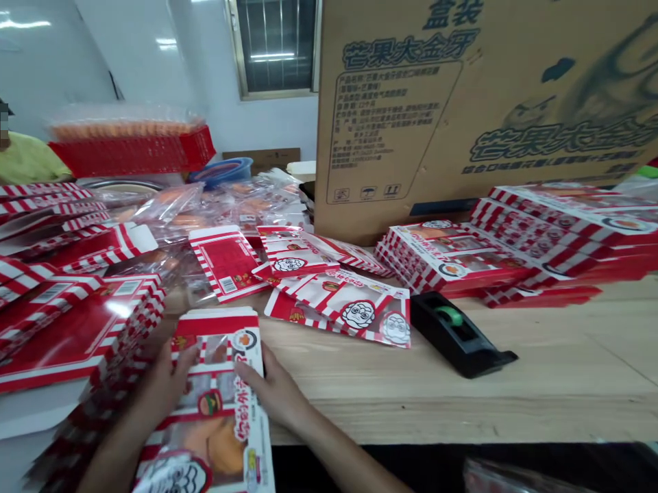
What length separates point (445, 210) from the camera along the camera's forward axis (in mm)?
616

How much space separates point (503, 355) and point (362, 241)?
1.232 ft

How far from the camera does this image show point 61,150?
1.552ft

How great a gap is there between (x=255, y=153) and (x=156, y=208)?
1580mm

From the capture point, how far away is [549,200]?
43.4cm

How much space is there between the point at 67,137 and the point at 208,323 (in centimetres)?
84.4

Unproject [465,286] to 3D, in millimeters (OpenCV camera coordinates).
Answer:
(219, 89, 438)

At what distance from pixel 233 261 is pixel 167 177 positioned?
60.2 centimetres

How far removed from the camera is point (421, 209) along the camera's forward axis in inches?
23.30

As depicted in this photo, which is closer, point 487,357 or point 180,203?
point 487,357

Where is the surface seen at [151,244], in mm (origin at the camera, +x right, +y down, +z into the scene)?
(-366, -4, 373)

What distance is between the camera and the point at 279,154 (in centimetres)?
178.6

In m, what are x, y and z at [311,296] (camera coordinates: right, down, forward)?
(-0.035, 0.120, 0.401)

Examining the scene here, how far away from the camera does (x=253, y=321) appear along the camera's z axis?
0.344 metres

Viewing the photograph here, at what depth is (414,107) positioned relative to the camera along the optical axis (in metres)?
0.393

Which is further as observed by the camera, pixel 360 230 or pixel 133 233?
pixel 360 230

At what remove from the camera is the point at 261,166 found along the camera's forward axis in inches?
71.92

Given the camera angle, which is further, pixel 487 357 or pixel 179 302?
pixel 179 302

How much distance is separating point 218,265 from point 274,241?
149 mm

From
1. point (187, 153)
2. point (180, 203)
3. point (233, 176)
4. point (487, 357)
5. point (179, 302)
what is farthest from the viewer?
point (233, 176)

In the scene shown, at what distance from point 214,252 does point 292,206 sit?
38.5 centimetres

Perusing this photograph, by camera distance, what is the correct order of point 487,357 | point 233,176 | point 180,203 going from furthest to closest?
1. point 233,176
2. point 180,203
3. point 487,357

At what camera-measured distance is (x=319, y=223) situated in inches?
21.79
